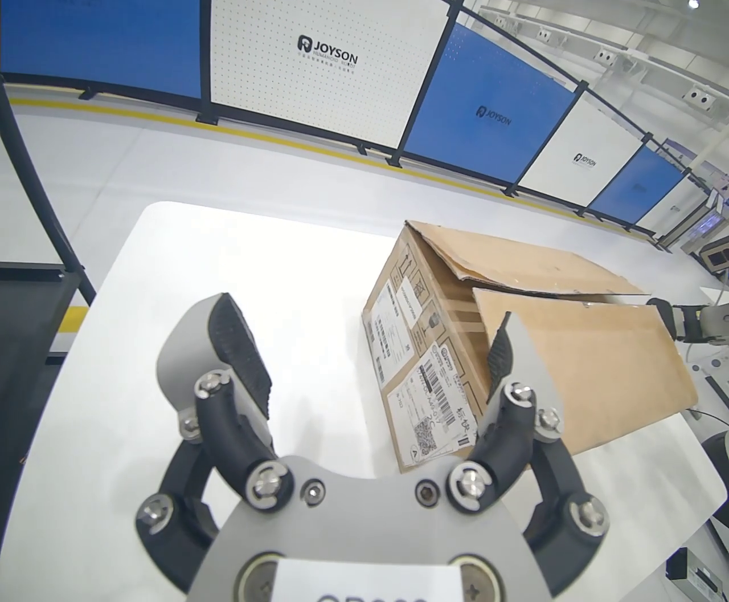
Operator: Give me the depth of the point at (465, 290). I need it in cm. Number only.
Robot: 25.4
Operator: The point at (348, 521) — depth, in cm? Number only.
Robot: 5.5
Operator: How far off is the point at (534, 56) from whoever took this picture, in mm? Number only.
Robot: 1975
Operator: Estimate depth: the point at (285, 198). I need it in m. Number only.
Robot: 1.558
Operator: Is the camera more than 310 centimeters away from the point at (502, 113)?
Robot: nope
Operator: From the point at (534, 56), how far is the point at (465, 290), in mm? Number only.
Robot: 2837
